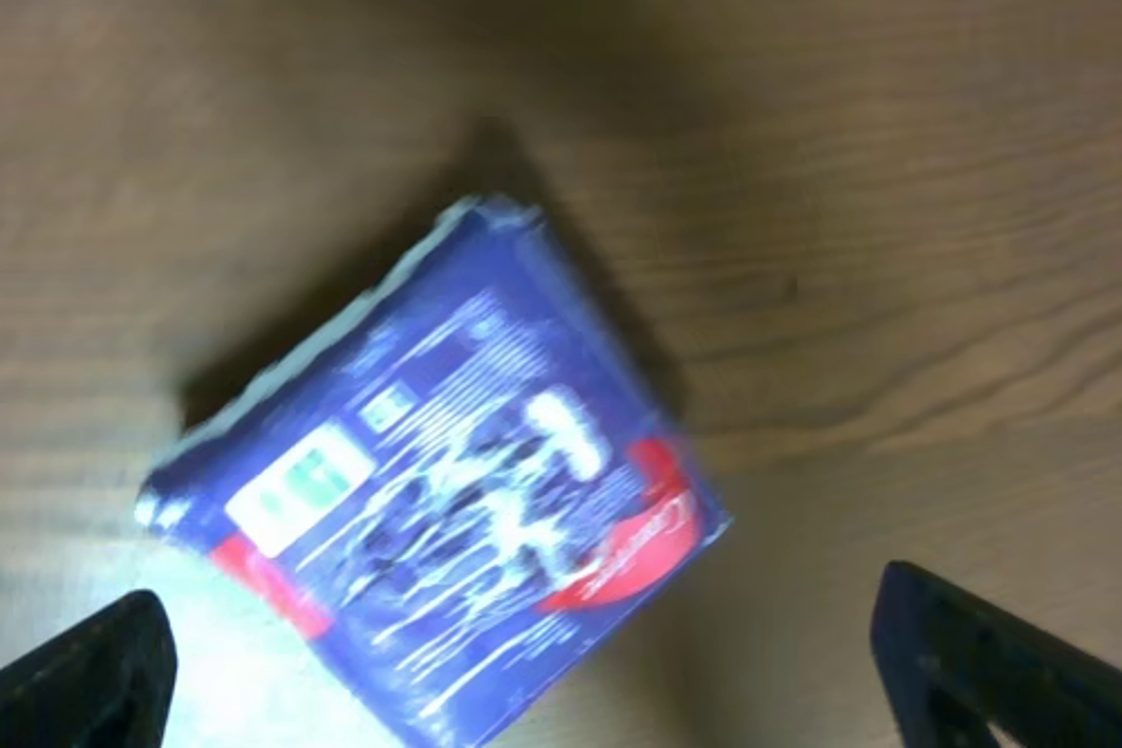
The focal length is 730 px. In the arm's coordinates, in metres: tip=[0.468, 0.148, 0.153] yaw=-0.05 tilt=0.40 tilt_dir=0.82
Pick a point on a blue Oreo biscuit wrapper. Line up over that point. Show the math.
Blue Oreo biscuit wrapper: pixel (444, 487)
Spot straight below the gripper: (405, 456)
Gap right in the image ~ 0.010 m
Gap up in the image ~ -0.008 m
Image right, in the arm's axes = (cos(yaw), sin(yaw)) = (cos(-0.05), sin(-0.05)) = (0.999, -0.050)
Image up, in the arm's axes = (-sin(yaw), cos(yaw)) = (0.050, 0.999)
Move = gap right * image right + gap up * image up = 0.010 * (0.999, -0.050) + (-0.008) * (0.050, 0.999) = (0.010, -0.008) m
New position = tip + move = (0.468, 0.148) + (0.010, -0.008) = (0.478, 0.140) m
Distance to move = sqrt(0.010**2 + (-0.008)**2) = 0.013 m
Already lined up (within 0.02 m)? 0.013 < 0.02, so yes
